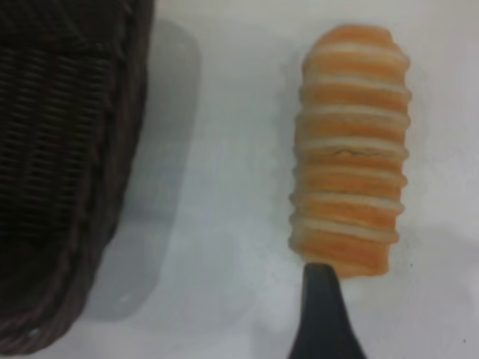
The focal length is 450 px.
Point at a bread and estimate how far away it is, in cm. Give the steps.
Location: (350, 149)
Edge pixels: (342, 278), (358, 25)
Size in the image = sqrt((358 - 342)^2 + (278 - 25)^2) = 254 px
Physical size ≈ 15.0 cm
Depth = focal length * physical size / size in the image = 450 * 15.0 / 254 = 26.6 cm
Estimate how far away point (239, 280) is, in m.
0.279
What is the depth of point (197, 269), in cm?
28.3
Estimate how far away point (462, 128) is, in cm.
28.6
